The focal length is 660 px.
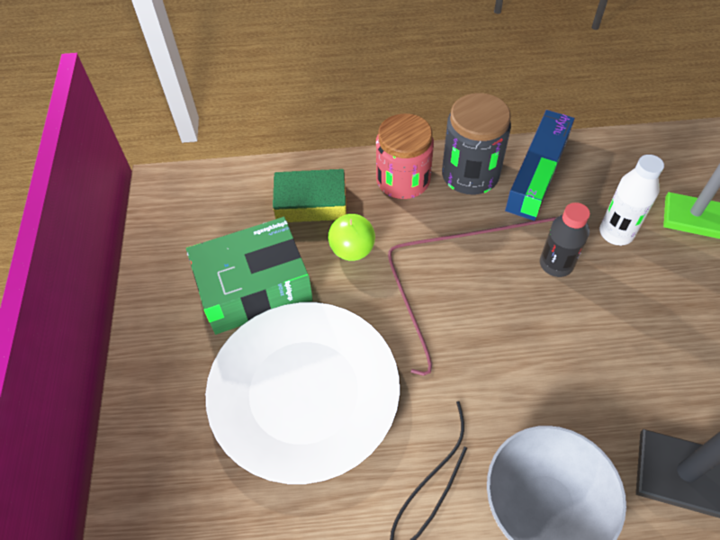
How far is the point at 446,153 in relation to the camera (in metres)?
0.950

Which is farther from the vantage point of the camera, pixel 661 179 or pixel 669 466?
pixel 661 179

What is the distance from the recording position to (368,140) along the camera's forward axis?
2269mm

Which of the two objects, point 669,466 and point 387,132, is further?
point 387,132

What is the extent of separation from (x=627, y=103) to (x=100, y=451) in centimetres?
214.8

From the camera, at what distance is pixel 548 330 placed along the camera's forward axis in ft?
2.822

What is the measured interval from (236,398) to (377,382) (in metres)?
0.174

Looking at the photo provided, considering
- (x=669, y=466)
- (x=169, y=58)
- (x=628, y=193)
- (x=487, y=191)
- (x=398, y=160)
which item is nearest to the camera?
(x=669, y=466)

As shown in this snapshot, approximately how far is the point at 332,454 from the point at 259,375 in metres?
0.139

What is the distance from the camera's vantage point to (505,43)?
2529 mm

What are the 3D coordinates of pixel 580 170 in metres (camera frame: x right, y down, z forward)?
(0.334, -0.151, 1.008)

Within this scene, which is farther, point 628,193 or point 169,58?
point 169,58

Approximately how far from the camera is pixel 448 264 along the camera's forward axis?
3.020 feet

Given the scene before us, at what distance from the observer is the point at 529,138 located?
41.21 inches

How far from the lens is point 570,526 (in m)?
0.724

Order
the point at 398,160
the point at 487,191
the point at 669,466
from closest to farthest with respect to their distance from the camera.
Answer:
the point at 669,466
the point at 398,160
the point at 487,191

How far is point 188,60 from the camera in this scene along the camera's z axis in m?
2.520

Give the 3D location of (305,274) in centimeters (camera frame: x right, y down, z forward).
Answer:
(-6.9, 0.6, 83.8)

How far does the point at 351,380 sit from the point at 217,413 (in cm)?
16.7

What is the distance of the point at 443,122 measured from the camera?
2.307 m

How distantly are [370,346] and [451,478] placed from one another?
18.7cm

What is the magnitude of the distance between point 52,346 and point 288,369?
0.273 meters

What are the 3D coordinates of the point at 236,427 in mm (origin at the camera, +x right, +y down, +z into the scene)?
(-147, 187, 786)
